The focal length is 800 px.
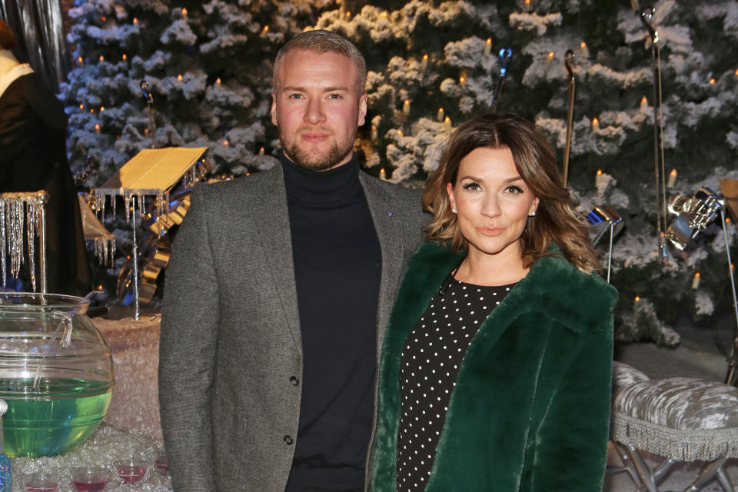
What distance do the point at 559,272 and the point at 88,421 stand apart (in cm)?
115

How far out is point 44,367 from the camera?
1825 millimetres

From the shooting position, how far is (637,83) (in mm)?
6426

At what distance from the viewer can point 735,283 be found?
662 centimetres

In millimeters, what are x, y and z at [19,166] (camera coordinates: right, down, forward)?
(-1848, -421, 4250)

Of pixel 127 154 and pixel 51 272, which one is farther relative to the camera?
pixel 127 154

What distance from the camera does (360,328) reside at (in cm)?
195

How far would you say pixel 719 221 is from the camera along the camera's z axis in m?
6.42

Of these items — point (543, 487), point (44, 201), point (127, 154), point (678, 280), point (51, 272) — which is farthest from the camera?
point (127, 154)

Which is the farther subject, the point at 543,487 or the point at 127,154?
the point at 127,154

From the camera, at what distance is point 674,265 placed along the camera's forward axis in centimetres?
632

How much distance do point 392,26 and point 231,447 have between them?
577cm

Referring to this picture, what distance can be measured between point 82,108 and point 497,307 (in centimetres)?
772

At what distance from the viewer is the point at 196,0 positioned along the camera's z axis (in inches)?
331

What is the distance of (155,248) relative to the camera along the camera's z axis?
4875 millimetres

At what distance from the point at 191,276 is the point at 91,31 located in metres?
7.23

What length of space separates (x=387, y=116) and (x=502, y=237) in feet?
17.3

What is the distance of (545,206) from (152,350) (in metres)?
2.29

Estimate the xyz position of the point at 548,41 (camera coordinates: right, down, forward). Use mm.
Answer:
(1484, -1688, 6645)

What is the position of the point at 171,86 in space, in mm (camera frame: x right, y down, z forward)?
(-2025, -1638, 8250)

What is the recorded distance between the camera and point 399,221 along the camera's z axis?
2.12 m

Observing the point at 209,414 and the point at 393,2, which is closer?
the point at 209,414

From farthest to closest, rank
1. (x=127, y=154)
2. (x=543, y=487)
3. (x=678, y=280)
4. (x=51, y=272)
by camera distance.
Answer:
1. (x=127, y=154)
2. (x=678, y=280)
3. (x=51, y=272)
4. (x=543, y=487)
